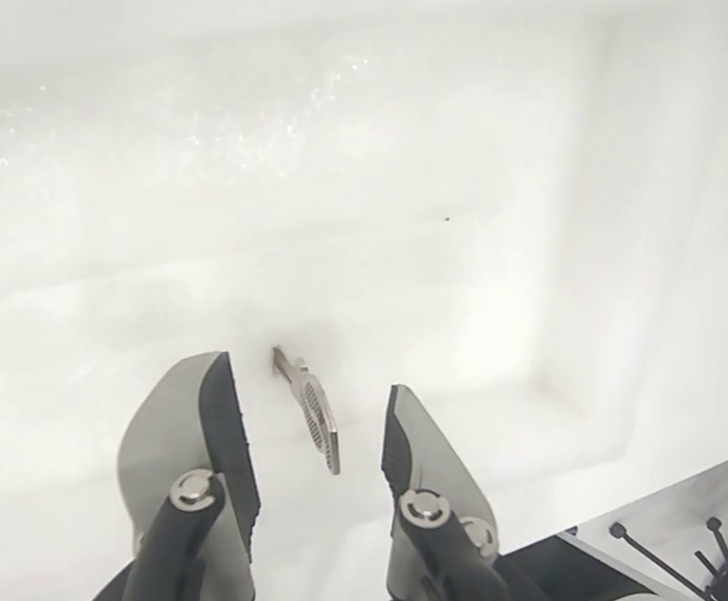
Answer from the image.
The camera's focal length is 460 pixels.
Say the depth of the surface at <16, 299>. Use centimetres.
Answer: 12.2 cm.
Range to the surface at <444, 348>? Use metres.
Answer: 0.167 m.
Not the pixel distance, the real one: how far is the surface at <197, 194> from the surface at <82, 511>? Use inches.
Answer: 4.4 in.
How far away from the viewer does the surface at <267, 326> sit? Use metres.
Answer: 0.146 m.
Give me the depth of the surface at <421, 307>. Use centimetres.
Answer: 16.0 cm.
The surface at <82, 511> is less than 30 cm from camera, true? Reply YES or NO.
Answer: YES.
